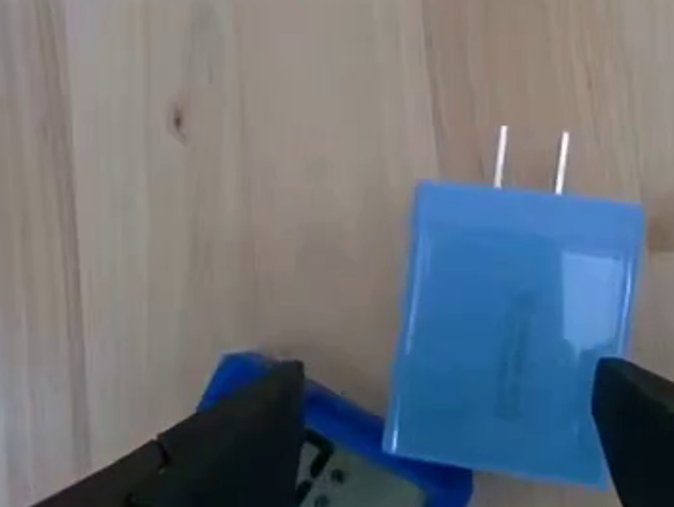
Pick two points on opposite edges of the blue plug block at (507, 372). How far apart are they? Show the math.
True size ≈ 5.5 cm
Opposite edges: (494, 471), (533, 191)
Size in the image = sqrt((533 - 494)^2 + (471 - 191)^2) = 283 px
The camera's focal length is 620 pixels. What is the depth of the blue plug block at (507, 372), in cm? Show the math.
Distance = focal length * true size / size in the image = 620 * 5.5 / 283 = 12.0 cm
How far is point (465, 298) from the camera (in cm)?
12.1
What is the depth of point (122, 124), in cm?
15.9
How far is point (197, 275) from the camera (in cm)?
15.5
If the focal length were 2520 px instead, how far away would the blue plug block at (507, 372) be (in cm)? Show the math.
Distance = focal length * true size / size in the image = 2520 * 5.5 / 283 = 49.0 cm
